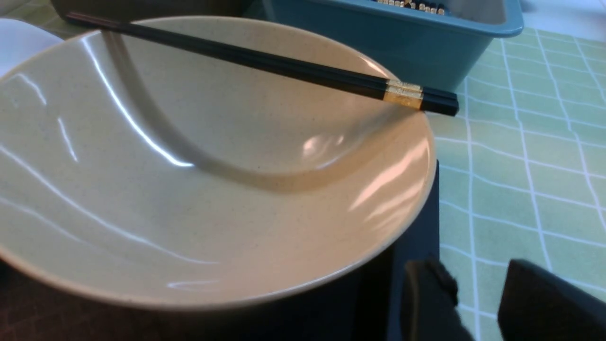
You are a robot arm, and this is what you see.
Compare the green table located at (521, 166) with the bowl located at (199, 189): which one is closer to the camera? Use a full sentence.
Answer:
In the depth comparison of the green table located at (521, 166) and the bowl located at (199, 189), the closer one is the bowl.
Distance, point (137, 186) to the bowl located at (199, 189)? Tell me briefly.
Answer:
Straight-line distance, point (137, 186) to the bowl located at (199, 189): 36 mm.
Answer this for the image: point (209, 256) closer to the camera than point (260, 117)? Yes or no?
Answer:
yes
What distance is point (53, 154) from the camera at? Use a full sentence.
Answer:
From where the picture was taken, point (53, 154) is about 232 mm away.
